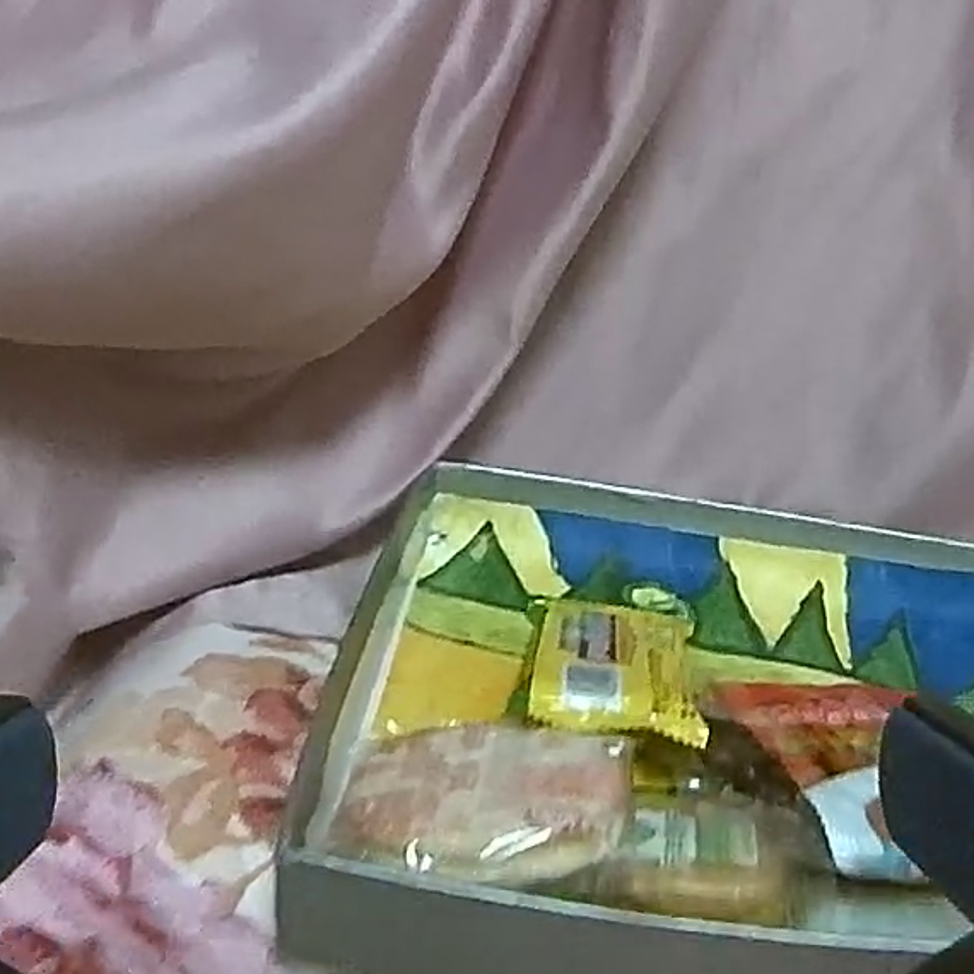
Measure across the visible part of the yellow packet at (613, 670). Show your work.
Real span ~ 4.9 cm
Opposite edges: (532, 658), (686, 682)
Span in the image = sqrt((686 - 532)**2 + (682 - 658)**2) = 156 px
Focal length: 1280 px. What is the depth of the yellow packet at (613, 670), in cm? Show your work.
Depth = focal length * real span / span in the image = 1280 * 4.9 / 156 = 40.2 cm
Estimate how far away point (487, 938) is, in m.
0.28
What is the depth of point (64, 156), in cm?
34.1
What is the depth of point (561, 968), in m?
0.28
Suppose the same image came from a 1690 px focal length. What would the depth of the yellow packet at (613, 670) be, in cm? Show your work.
Depth = focal length * real span / span in the image = 1690 * 4.9 / 156 = 53.1 cm
